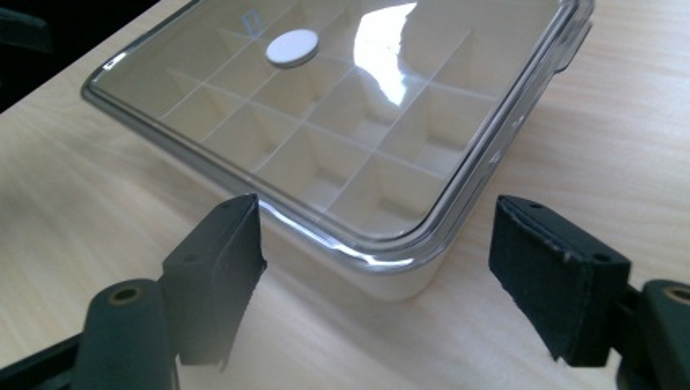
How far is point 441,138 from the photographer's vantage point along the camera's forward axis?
0.835 ft

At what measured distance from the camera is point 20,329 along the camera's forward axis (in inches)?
9.95

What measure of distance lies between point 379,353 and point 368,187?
0.305ft

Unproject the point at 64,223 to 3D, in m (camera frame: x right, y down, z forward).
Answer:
(-0.245, 0.025, 0.307)

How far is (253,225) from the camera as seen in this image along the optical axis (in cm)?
8.9

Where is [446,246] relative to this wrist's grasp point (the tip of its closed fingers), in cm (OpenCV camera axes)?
(3.0, 1.3, 2.1)

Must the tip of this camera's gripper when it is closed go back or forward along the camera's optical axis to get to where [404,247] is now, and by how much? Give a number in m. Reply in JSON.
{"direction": "forward", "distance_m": 0.019}

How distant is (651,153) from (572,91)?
6.9cm

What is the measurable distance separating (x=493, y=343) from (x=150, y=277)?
0.23 meters

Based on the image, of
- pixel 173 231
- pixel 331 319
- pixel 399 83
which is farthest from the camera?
pixel 173 231

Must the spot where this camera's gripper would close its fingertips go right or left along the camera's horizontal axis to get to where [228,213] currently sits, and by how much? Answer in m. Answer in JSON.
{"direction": "left", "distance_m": 0.037}

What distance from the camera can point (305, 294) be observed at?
0.21m

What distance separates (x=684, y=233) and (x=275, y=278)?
230mm

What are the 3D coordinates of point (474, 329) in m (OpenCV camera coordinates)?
(0.068, 0.070, 0.183)

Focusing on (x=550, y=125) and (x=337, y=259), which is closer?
(x=337, y=259)

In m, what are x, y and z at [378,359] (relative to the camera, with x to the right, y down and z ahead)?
(0.018, 0.087, 0.185)

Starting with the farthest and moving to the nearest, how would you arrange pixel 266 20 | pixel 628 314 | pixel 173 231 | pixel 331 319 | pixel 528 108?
pixel 266 20, pixel 173 231, pixel 331 319, pixel 528 108, pixel 628 314

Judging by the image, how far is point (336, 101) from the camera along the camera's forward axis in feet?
0.82

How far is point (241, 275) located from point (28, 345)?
0.27 metres

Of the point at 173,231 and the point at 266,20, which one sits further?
the point at 266,20

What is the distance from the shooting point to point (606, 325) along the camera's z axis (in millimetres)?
68

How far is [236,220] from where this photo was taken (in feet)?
0.27

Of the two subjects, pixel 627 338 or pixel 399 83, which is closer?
pixel 627 338

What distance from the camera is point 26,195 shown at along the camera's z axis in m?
0.34

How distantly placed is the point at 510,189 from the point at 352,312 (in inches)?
4.96

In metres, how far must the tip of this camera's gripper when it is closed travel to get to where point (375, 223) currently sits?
0.12

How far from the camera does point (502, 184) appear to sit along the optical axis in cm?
22.9
